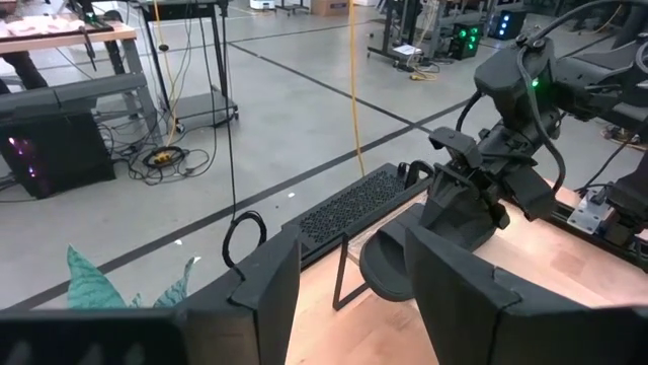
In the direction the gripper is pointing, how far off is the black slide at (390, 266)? The black slide at (390, 266) is 24 centimeters ahead.
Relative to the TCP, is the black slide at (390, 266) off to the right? yes
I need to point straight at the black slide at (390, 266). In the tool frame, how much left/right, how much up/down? It's 7 centimeters right and 17 centimeters down.
